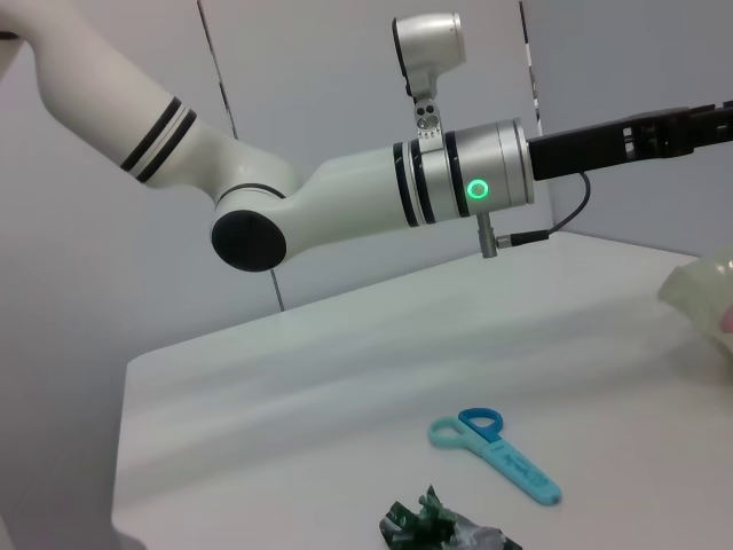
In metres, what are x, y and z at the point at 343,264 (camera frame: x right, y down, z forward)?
(-0.042, -0.017, 0.927)

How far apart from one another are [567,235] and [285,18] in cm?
46.9

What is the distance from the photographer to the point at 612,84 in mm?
795

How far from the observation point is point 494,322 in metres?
0.693

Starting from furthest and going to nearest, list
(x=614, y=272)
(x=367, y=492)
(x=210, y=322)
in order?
(x=210, y=322) > (x=614, y=272) > (x=367, y=492)

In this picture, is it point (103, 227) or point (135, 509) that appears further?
point (103, 227)

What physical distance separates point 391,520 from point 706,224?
510 mm

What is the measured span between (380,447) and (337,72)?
53.8 cm

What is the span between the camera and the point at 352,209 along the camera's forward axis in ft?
1.513

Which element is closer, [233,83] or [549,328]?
[549,328]

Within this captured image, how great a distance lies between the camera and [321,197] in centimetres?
46.4

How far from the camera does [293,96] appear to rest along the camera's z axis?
0.862 metres

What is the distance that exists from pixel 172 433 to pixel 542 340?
1.086 feet

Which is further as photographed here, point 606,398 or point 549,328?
point 549,328

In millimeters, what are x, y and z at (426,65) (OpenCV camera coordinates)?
(33, -130, 431)

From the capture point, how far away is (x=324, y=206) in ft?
1.520

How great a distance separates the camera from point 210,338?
2.800 ft

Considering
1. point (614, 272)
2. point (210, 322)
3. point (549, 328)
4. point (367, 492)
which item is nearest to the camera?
point (367, 492)

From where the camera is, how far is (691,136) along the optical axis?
1.412 ft

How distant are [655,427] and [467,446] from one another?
4.64 inches

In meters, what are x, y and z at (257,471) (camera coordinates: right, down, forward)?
(-0.083, 0.138, 0.494)

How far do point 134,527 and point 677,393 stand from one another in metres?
0.373

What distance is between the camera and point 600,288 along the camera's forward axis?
725 mm
